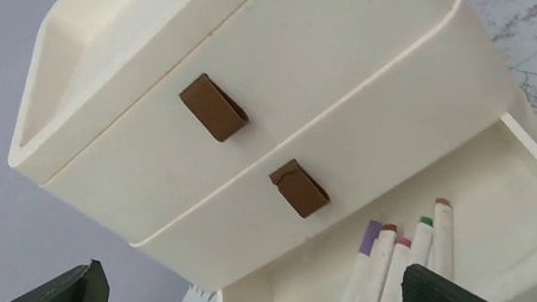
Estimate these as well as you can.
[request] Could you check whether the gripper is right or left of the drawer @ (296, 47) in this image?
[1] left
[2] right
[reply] [1] left
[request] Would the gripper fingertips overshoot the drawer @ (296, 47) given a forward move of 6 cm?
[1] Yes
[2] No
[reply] [2] No
